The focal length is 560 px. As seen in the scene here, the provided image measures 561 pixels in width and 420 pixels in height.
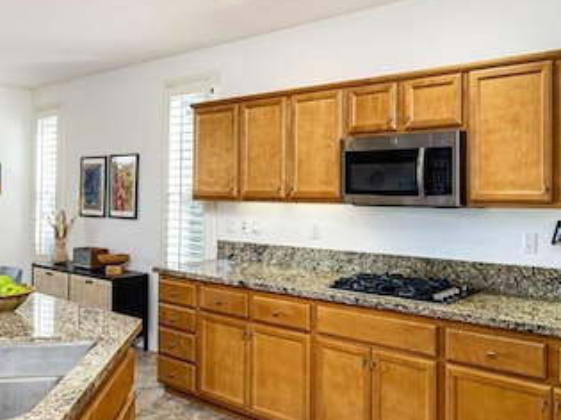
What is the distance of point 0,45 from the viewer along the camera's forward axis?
4.87 meters

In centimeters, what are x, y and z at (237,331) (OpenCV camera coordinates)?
(-25, 76, 358)

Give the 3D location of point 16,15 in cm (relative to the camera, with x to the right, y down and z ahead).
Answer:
(-180, -135, 404)

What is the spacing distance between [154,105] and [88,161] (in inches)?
46.1

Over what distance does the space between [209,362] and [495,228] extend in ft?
6.63

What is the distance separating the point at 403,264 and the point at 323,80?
1403 millimetres

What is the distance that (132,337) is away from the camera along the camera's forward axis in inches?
91.1

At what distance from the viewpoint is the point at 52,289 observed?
5.70 meters

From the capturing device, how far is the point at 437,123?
2944 millimetres

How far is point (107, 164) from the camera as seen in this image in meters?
5.72

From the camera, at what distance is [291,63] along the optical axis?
412cm

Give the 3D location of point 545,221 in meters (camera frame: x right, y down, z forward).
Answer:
(1.40, 0.06, 2.86)

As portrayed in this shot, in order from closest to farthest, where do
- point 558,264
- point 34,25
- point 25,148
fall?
point 558,264 < point 34,25 < point 25,148

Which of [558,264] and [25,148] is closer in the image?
[558,264]

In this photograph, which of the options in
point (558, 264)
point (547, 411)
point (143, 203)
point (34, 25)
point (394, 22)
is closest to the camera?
point (547, 411)

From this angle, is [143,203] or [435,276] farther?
[143,203]

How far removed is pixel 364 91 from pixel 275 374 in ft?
5.77

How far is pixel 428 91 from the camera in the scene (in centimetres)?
299

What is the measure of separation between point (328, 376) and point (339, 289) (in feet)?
1.58

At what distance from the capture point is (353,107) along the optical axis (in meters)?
3.34

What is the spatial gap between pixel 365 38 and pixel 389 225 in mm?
1251

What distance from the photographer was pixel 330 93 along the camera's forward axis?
344cm

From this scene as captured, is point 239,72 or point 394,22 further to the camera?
point 239,72
